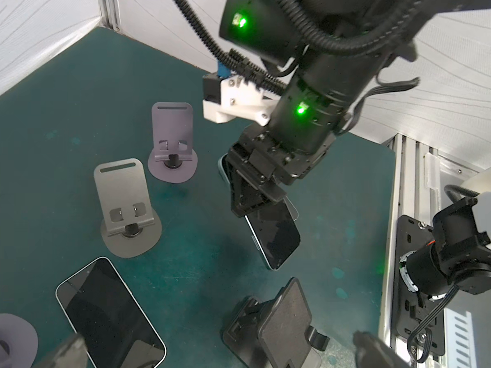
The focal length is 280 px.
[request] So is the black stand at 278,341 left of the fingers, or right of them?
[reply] Right
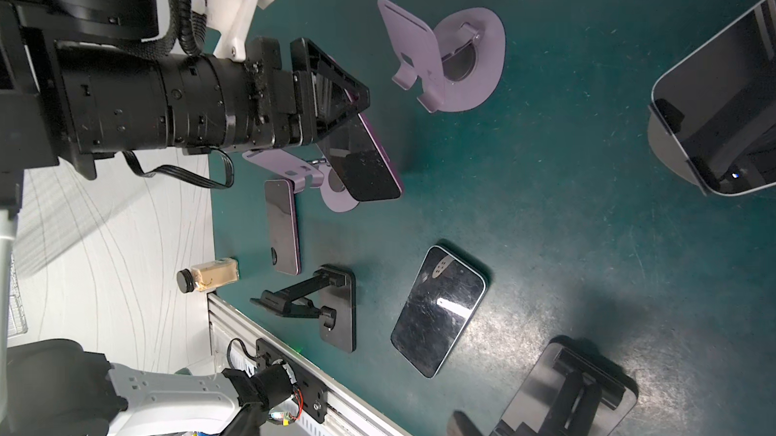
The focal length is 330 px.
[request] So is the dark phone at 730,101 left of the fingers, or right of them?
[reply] Right
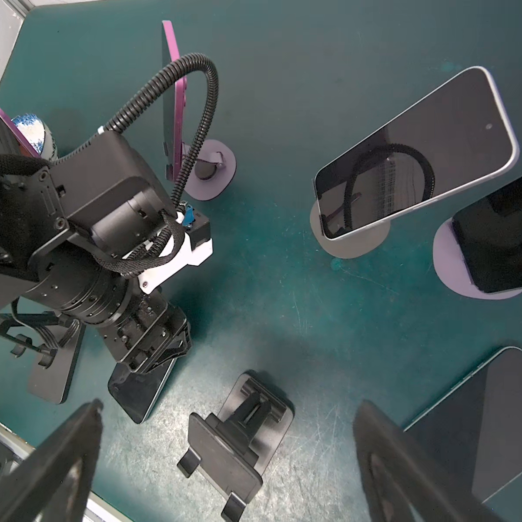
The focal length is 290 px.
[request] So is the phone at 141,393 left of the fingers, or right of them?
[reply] Left
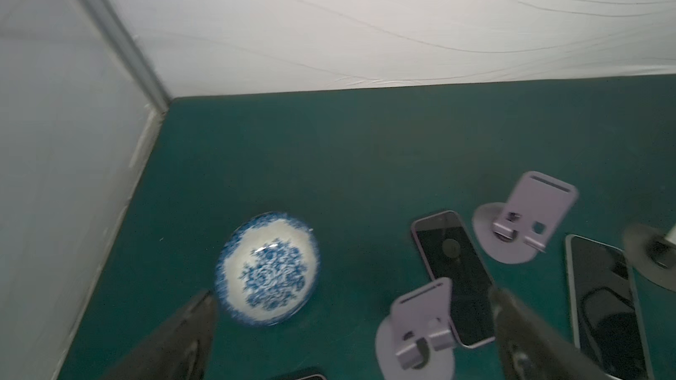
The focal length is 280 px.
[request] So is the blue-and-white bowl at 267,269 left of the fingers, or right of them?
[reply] Left
